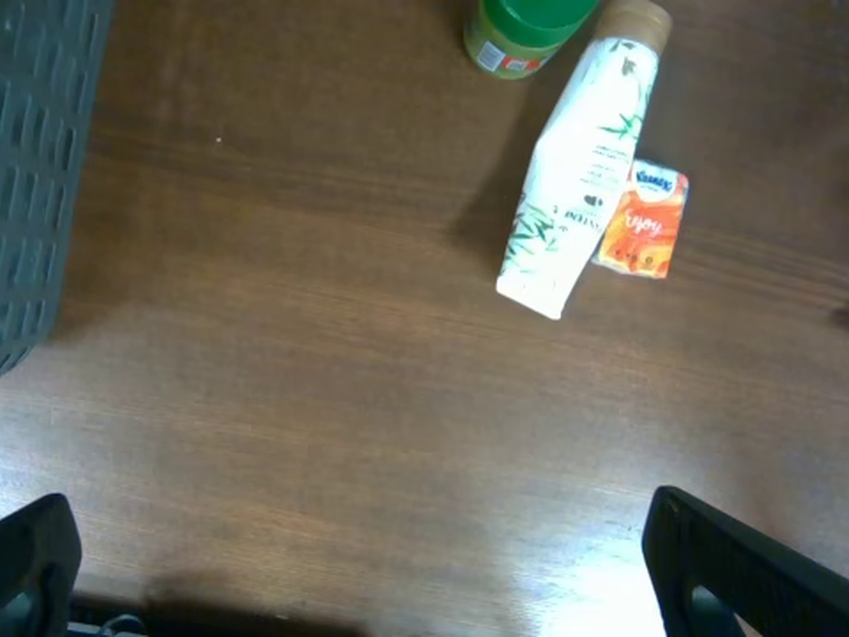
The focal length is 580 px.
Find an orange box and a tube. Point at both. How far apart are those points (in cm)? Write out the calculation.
Orange box: pixel (637, 246), depth ≈ 40.0 cm
Tube: pixel (589, 135), depth ≈ 38.5 cm
Difference in the image plane ≈ 8.3 cm
Depth difference = 40.0 - 38.5 = 1.5 cm
Straight-line distance = √(difference in the image plane² + depth difference²) = √(8.3² + 1.5²) = 8.4 cm
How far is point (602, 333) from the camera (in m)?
0.428
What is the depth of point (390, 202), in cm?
41.7
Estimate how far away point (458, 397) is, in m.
0.426
